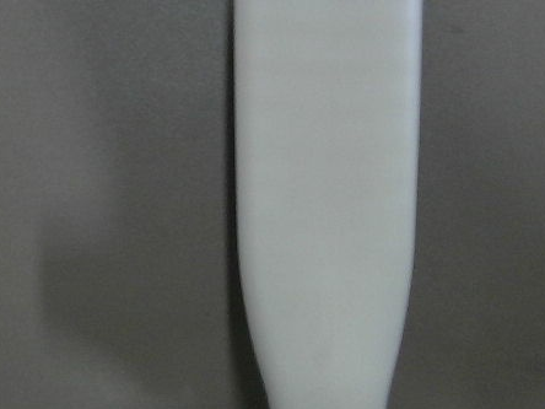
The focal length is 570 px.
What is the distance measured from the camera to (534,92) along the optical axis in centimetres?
18.1

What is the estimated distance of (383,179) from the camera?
0.121 meters

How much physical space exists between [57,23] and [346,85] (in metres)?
0.100

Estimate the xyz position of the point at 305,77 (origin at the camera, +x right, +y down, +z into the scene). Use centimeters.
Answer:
(0.7, -2.6, 11.8)

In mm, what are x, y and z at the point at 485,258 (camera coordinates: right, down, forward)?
(69, 17, 185)

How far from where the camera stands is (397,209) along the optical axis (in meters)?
0.123

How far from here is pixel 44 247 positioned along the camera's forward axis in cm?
17.6

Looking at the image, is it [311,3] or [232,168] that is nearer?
[311,3]

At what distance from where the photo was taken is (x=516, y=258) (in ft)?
0.610

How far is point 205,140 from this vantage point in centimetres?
17.5

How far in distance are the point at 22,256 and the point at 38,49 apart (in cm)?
6.3

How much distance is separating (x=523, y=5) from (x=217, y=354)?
14.7cm

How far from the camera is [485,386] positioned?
0.190m

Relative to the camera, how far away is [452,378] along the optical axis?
0.189 m

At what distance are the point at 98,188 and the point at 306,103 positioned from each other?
3.33 inches

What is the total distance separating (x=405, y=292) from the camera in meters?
0.130

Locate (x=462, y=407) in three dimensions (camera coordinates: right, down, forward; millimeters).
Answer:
(62, 66, 190)

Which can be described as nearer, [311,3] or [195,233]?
[311,3]

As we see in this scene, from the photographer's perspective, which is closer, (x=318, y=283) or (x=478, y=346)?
(x=318, y=283)

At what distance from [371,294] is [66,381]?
0.109m

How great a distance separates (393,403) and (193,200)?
92mm
